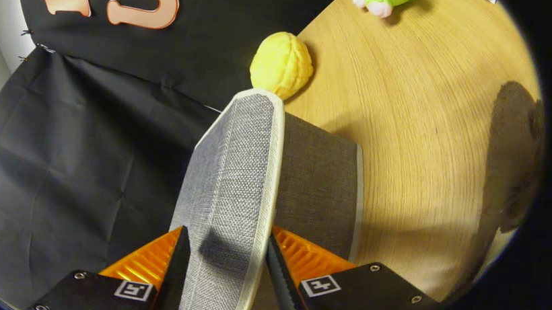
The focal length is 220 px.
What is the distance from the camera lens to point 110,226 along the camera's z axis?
2.216ft

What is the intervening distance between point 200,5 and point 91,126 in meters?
0.773

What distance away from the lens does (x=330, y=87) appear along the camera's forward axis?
14.71 inches

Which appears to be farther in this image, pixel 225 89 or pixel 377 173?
pixel 225 89

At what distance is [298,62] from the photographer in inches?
15.89

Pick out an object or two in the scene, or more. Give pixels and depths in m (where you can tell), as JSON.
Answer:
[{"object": "yellow plush toy", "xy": [282, 64], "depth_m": 0.406}, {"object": "storage box", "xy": [319, 181]}, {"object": "wooden bench", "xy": [413, 107]}]

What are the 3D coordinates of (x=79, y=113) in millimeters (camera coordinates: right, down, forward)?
(-914, -212, 715)

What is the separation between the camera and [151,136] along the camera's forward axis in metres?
0.866

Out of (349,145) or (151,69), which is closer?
(349,145)

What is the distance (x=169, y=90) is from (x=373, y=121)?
1007 mm

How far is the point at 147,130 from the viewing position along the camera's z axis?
2.844 ft

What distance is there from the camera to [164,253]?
3.93 inches

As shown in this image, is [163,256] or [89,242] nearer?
[163,256]

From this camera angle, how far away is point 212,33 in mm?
683

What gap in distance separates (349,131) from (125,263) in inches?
12.19

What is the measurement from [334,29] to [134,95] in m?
0.943

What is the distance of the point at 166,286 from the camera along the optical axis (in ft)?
0.235

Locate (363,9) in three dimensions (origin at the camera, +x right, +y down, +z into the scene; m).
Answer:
(0.189, -0.296, 0.303)
